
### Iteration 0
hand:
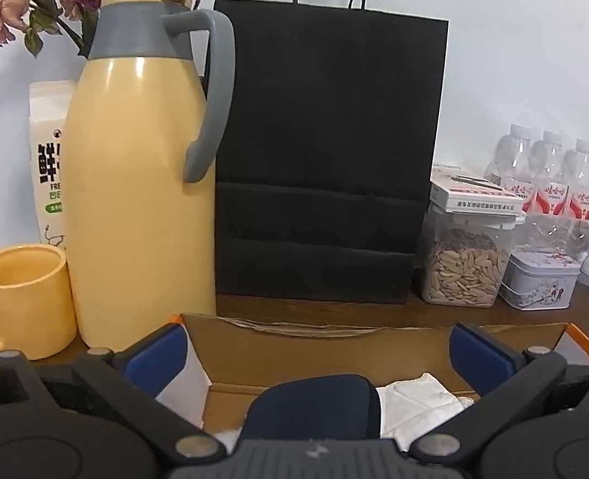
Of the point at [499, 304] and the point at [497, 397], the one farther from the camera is the point at [499, 304].
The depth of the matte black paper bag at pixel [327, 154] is 43 centimetres.
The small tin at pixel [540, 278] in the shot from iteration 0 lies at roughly 45 centimetres from the camera.
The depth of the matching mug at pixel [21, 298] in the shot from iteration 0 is 29 centimetres.

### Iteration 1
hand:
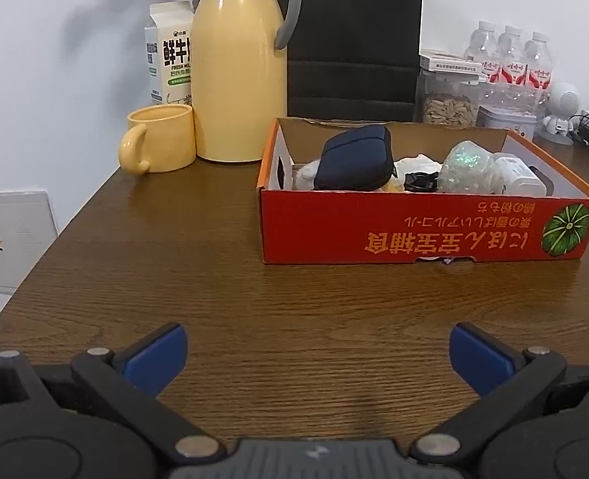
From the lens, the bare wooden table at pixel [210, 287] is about 33 centimetres away.

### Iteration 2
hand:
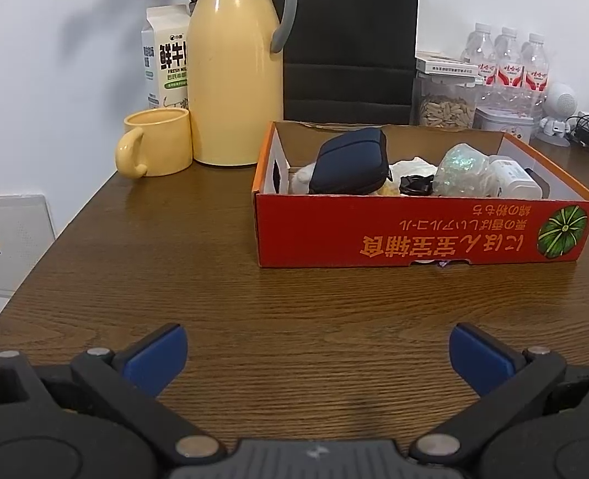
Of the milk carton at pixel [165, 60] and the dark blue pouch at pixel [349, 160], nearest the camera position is the dark blue pouch.
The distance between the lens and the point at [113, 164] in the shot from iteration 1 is 85 centimetres.
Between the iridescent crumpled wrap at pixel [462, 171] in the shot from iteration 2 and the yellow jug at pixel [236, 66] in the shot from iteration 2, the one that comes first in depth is the iridescent crumpled wrap.
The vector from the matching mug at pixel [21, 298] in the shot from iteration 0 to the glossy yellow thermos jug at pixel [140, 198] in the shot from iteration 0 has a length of 14 centimetres.
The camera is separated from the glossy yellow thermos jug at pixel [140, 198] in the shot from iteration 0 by 29 centimetres.
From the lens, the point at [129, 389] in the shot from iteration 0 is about 8 centimetres away.
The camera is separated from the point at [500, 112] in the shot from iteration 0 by 52 centimetres.
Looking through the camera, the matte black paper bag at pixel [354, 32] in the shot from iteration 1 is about 61 centimetres away.
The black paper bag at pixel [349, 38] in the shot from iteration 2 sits 62 centimetres from the camera.
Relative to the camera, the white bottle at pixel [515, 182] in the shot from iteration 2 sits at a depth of 37 centimetres.
